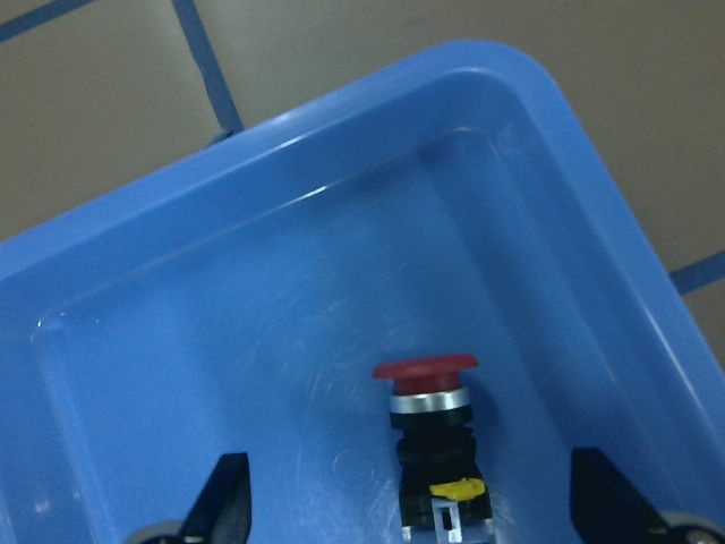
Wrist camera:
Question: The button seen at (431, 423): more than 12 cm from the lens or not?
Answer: Yes

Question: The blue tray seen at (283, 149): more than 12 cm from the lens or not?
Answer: Yes

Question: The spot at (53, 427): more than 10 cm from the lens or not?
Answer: Yes

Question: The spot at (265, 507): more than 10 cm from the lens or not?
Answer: Yes

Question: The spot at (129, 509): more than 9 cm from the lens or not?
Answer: Yes

